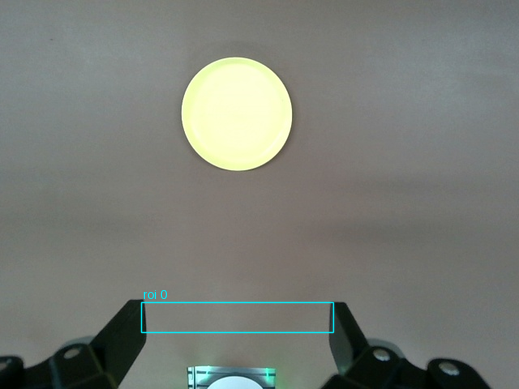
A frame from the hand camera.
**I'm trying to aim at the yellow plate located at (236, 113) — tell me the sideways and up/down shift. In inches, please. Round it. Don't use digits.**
Left one inch and up six inches.

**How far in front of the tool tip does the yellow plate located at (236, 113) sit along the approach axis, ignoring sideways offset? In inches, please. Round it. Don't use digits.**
Sixteen inches.

